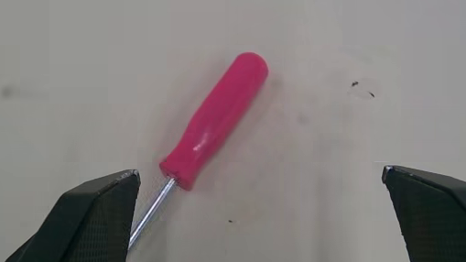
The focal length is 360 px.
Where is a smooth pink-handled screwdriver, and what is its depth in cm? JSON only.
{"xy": [226, 103], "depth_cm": 19.6}
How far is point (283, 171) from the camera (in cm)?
18.9
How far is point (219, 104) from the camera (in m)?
0.195
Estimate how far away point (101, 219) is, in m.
0.073
